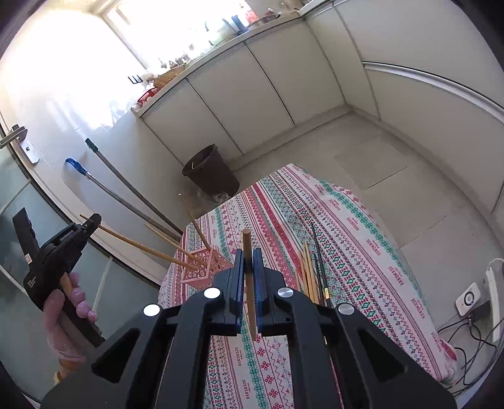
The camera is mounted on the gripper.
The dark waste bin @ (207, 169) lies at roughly 40.9 inches from the camera.
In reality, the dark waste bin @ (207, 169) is 8.4 inches wide.
